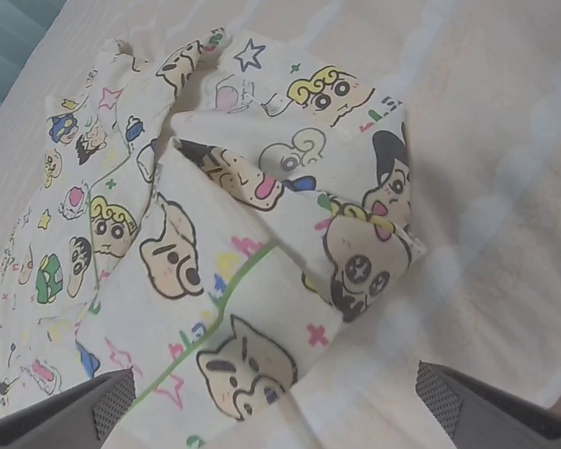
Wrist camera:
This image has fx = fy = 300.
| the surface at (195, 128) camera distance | 189 millimetres. |
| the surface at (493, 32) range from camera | 120 millimetres. |
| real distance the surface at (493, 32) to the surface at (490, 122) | 54 millimetres. |
